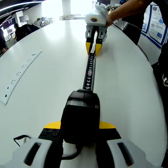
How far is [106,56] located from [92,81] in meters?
0.153

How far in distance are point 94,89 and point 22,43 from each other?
738 millimetres

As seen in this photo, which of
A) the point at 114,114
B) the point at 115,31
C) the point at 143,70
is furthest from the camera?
the point at 115,31

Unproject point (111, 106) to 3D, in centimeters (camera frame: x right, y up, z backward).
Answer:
(6.3, -5.3, -16.7)

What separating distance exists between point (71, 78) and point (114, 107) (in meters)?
0.138

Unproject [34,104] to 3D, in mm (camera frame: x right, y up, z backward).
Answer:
(-124, -52, -160)

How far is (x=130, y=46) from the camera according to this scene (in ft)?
1.312

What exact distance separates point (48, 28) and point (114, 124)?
1142 millimetres

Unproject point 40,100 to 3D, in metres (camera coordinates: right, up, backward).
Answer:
(-0.108, -0.040, -0.169)

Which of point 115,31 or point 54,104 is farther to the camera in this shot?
point 115,31

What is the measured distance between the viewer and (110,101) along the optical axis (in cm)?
17.5

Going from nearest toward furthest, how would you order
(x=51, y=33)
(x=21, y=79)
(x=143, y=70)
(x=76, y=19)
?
(x=21, y=79)
(x=143, y=70)
(x=51, y=33)
(x=76, y=19)

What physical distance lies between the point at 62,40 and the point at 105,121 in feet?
1.461

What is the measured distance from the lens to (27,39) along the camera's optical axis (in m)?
0.506

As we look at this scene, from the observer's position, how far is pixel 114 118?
0.492ft

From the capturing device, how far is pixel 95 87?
0.198m

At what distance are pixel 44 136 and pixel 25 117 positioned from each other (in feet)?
0.424

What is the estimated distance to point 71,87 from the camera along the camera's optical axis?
0.196 metres

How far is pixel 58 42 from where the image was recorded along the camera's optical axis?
14.56 inches

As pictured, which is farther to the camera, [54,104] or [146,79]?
[146,79]

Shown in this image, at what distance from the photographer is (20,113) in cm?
14.1

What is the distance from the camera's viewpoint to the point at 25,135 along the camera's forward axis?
10.9 centimetres

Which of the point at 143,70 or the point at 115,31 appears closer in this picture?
the point at 143,70
